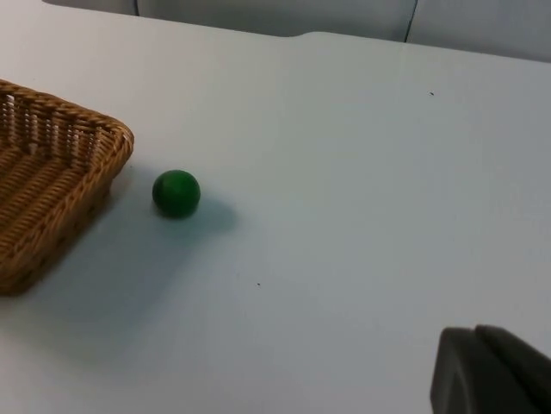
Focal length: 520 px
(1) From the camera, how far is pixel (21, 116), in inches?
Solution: 20.4 inches.
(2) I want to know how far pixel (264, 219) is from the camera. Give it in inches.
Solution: 20.1 inches.
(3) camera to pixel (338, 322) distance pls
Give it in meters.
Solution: 0.440 meters.
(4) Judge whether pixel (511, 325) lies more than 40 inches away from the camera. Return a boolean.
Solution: False
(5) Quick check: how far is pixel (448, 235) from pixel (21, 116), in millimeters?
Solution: 432 millimeters.
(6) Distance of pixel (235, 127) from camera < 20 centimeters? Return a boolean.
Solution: False
